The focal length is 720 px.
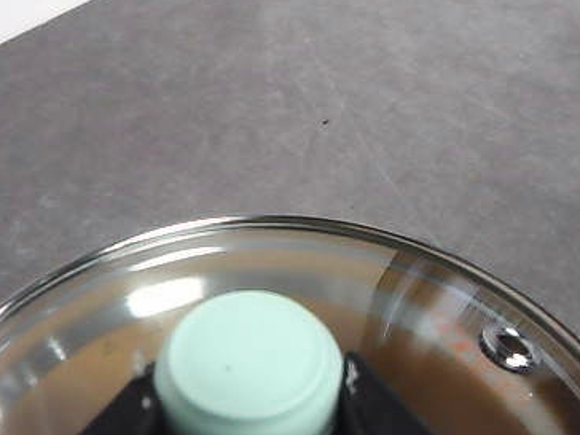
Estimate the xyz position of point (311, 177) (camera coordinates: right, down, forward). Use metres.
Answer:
(0.014, -0.025, 0.461)

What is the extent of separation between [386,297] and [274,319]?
0.246 ft

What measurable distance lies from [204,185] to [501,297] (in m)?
0.305

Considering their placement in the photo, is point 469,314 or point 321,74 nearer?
point 469,314

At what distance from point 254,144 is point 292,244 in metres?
0.308

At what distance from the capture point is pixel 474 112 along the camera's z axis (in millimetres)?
510

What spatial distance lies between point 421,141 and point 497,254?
0.363 ft

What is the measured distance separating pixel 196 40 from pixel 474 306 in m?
0.475

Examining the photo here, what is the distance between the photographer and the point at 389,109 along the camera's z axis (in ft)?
1.696

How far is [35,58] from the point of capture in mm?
586

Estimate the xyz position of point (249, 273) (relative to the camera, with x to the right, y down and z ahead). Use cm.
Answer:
(-1.0, 1.4, 18.6)

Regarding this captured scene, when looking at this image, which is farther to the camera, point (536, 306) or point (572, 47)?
point (572, 47)

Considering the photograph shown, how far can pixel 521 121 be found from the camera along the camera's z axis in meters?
0.501

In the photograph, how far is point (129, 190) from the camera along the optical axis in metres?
0.455

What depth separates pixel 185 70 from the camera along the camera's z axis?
56.6 cm

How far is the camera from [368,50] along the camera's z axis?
0.581m

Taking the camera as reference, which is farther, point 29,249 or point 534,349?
point 29,249

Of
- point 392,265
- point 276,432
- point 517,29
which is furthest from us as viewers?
point 517,29

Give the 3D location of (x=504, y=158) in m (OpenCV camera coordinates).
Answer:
(0.136, -0.038, 0.471)

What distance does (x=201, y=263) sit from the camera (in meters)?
0.185

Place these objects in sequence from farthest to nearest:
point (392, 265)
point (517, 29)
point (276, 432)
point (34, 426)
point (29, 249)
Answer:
point (517, 29), point (29, 249), point (392, 265), point (34, 426), point (276, 432)

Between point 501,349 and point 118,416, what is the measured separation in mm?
101

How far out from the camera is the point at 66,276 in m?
0.175
